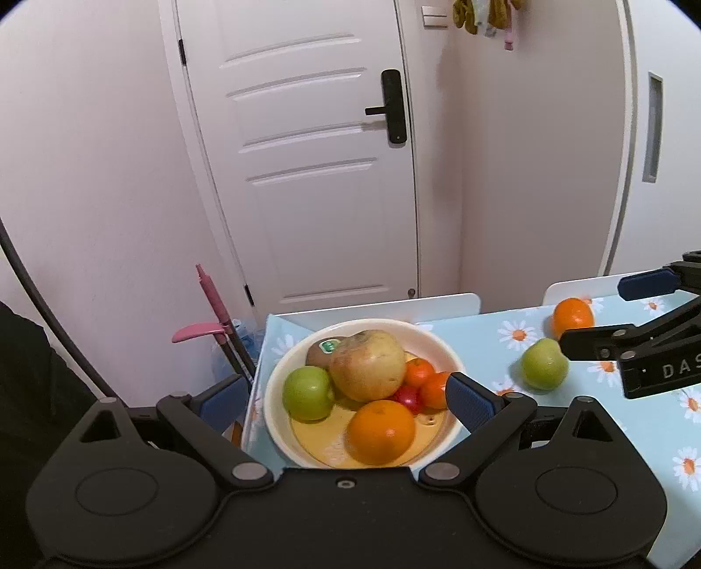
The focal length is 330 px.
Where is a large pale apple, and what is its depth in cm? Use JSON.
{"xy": [367, 366], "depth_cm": 27.7}
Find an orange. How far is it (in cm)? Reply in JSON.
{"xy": [572, 317], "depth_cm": 32.8}
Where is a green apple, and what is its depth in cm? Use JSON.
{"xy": [307, 393], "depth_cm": 29.2}
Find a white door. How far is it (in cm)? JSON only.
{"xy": [307, 153], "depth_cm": 109.1}
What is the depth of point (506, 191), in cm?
80.4
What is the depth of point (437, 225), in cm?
126.7
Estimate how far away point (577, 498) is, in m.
0.04
